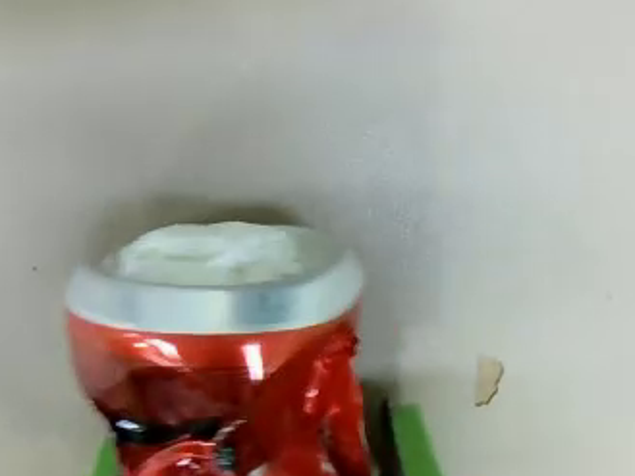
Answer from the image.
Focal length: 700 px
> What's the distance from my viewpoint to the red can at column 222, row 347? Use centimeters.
That's 10.9 centimeters.
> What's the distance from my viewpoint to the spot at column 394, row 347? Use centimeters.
The spot at column 394, row 347 sits about 15.5 centimeters away.
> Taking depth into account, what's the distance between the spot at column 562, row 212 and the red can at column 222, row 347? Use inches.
Approximately 3.5 inches.
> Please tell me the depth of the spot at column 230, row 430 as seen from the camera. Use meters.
0.113 meters, roughly.
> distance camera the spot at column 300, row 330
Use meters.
0.113 meters or so.
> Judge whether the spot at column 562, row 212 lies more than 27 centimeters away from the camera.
No
